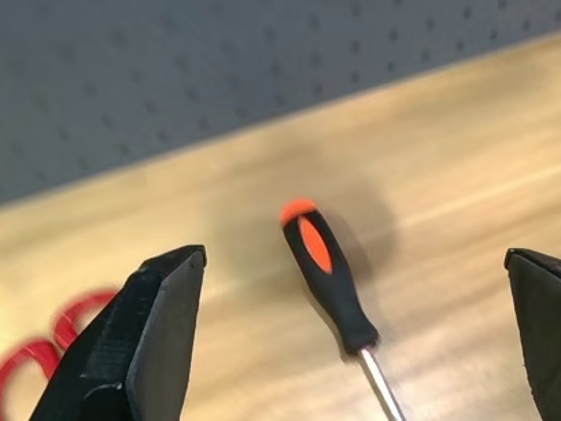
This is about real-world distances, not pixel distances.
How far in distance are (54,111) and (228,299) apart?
0.426 feet

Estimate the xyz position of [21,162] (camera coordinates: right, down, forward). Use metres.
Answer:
(-0.140, -0.026, 0.303)

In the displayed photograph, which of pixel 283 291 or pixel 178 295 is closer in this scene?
pixel 178 295

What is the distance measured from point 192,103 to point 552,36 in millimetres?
243

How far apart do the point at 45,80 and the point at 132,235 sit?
91mm

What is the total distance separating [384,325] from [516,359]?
64mm

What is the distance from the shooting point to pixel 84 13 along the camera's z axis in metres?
0.247

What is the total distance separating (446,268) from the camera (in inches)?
10.77

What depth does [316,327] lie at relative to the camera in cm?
26.6

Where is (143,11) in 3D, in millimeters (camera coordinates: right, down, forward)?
(-63, -91, 255)

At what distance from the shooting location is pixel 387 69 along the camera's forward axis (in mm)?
332

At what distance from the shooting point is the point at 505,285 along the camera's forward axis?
26.3 centimetres

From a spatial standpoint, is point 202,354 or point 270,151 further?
point 270,151

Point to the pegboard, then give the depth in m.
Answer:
[295, 17], 0.283 m

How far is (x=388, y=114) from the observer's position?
0.335 meters

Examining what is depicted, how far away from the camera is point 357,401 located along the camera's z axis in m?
0.243

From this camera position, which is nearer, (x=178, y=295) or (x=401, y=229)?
(x=178, y=295)

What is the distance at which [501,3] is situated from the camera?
317 mm
